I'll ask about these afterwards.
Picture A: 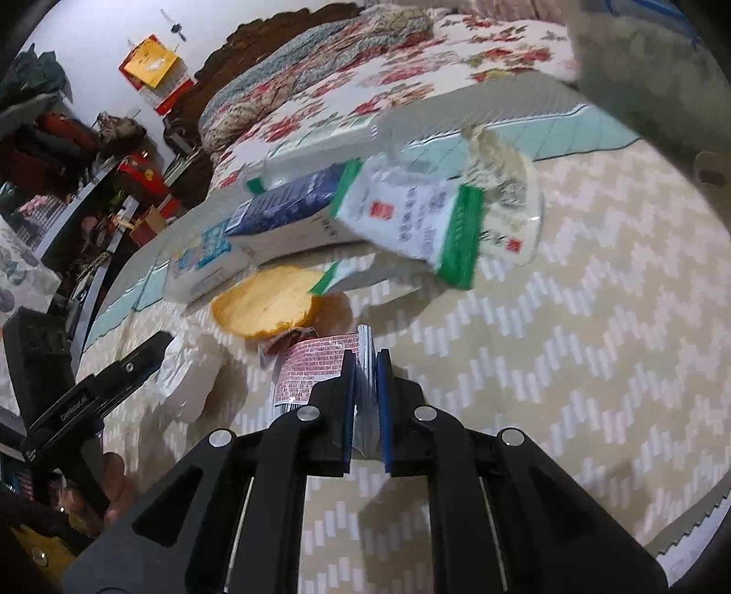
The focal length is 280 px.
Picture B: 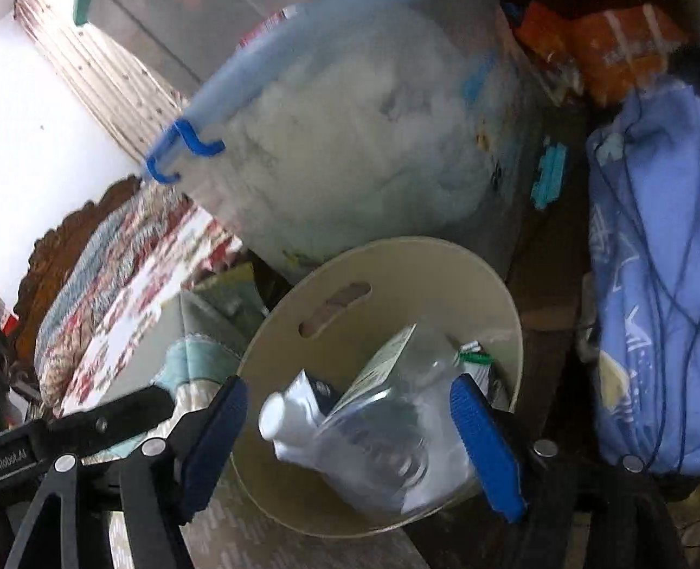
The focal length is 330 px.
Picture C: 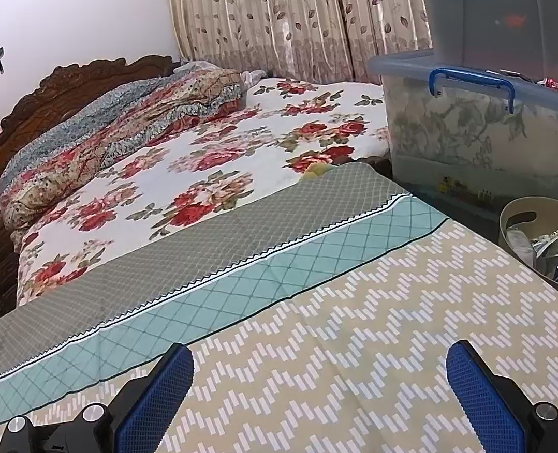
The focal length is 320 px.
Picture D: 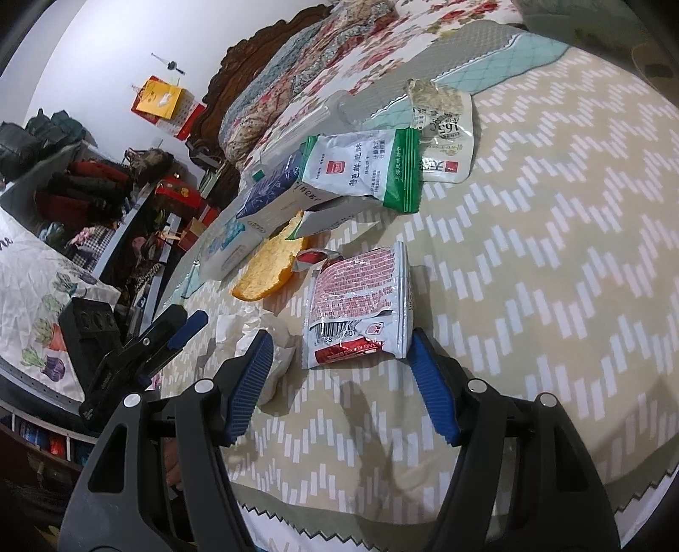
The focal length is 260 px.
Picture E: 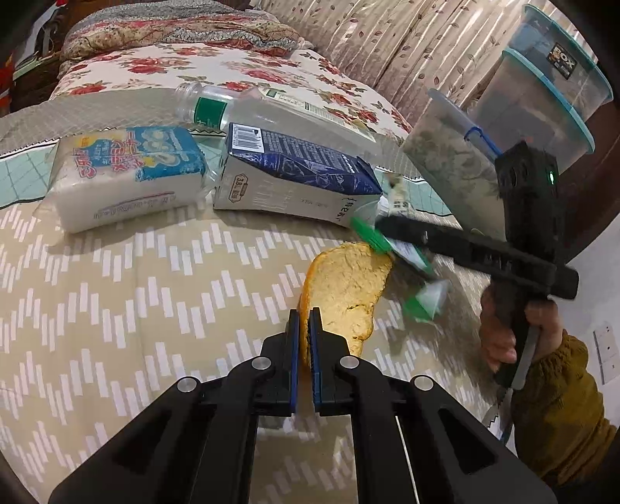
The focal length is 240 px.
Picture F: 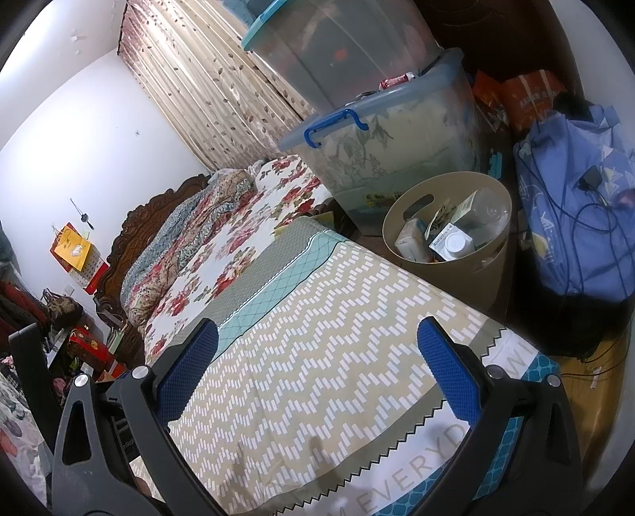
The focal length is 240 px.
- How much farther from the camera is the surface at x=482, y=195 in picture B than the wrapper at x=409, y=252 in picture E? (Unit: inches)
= 5
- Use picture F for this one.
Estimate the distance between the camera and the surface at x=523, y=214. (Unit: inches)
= 17
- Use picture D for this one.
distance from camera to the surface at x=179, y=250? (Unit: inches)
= 61
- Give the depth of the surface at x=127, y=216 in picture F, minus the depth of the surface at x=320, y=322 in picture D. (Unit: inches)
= 66
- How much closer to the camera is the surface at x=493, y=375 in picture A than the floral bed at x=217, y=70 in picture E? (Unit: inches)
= 16
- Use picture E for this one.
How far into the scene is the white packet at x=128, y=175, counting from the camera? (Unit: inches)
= 4
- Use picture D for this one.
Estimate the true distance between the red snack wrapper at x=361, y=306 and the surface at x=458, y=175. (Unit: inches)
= 4
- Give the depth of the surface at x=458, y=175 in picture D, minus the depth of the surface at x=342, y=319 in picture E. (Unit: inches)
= 1
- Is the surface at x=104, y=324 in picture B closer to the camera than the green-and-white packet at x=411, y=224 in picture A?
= No.
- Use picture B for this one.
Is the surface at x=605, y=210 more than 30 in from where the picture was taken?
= No.
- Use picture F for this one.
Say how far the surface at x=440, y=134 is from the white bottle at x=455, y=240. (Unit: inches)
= 9
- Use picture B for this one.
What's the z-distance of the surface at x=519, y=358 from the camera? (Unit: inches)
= 6
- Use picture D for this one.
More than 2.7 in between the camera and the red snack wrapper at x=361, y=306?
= Yes.
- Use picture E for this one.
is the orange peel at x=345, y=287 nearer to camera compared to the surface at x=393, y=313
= Yes.
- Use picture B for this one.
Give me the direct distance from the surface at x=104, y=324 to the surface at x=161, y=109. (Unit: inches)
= 42
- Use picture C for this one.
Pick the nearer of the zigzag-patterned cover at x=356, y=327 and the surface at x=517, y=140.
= zigzag-patterned cover at x=356, y=327
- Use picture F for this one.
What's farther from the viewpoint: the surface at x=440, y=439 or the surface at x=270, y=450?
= surface at x=270, y=450
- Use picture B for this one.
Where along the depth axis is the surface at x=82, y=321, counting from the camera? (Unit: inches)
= 46
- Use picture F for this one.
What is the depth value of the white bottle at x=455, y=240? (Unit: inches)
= 10
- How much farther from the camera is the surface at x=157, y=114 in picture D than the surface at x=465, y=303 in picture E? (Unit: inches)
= 49
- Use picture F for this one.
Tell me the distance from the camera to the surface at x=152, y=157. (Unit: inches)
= 77
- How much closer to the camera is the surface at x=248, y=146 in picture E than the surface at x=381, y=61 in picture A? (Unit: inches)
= 29
